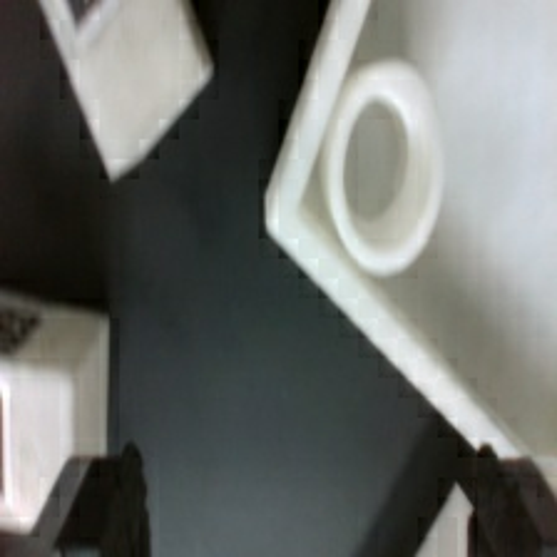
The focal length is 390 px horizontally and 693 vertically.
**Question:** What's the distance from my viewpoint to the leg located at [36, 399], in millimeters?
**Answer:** Approximately 115 mm

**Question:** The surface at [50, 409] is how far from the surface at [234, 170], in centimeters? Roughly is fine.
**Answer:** Approximately 7 cm

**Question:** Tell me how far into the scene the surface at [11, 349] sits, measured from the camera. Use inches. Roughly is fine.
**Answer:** Approximately 5 in

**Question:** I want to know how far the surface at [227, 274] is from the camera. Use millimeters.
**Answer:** Approximately 143 mm

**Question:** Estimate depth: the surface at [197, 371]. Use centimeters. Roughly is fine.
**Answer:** Approximately 15 cm

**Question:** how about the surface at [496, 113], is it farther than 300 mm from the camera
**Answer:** No

